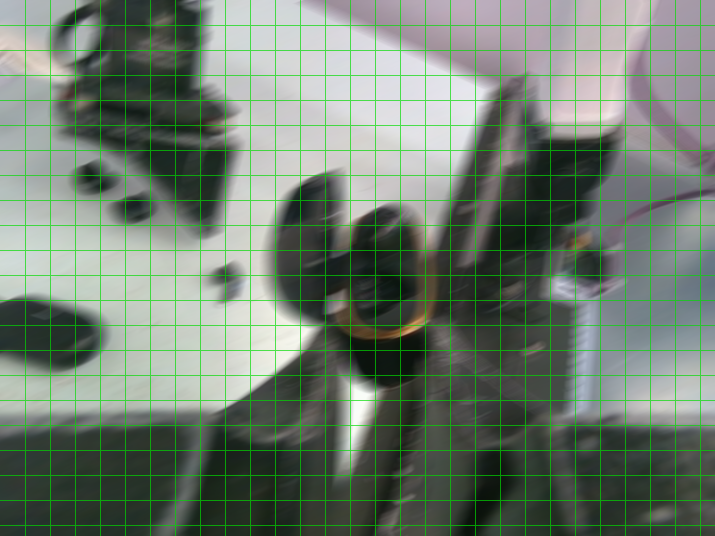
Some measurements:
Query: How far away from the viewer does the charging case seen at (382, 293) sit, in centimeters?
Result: 12.2
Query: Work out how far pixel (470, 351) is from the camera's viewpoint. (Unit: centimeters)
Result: 38.9
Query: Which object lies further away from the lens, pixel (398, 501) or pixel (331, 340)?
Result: pixel (398, 501)
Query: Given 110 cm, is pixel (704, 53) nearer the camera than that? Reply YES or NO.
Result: YES
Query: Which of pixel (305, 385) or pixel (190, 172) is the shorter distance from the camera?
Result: pixel (305, 385)
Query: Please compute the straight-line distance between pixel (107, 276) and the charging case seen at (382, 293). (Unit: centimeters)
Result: 30.8
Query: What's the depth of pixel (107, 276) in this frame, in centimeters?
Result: 36.6
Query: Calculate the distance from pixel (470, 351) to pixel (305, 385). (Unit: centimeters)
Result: 31.8
